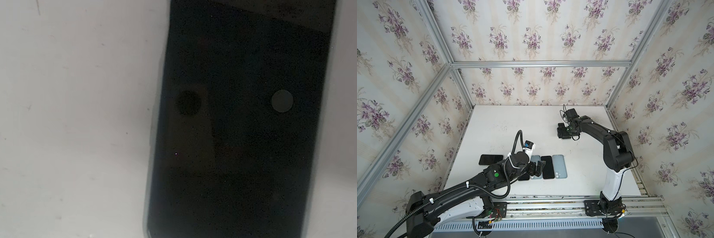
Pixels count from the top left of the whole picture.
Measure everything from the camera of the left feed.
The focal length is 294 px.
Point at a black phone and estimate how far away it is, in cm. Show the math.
Position in the image: (243, 84)
Opposite edges: (162, 67), (324, 91)
Size in the image = sqrt((324 - 162)**2 + (91 - 67)**2) = 164 px
Actual size ~ 7.2 cm
Depth = focal length * actual size / size in the image = 294 * 7.2 / 164 = 12.9 cm
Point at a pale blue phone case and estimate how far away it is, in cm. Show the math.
Position in the image: (305, 179)
Opposite edges: (162, 72), (322, 94)
Size in the image = sqrt((322 - 162)**2 + (94 - 72)**2) = 162 px
Actual size ~ 7.2 cm
Depth = focal length * actual size / size in the image = 294 * 7.2 / 162 = 13.1 cm
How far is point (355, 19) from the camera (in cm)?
13.2
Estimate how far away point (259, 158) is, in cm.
13.5
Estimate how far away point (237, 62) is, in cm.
13.3
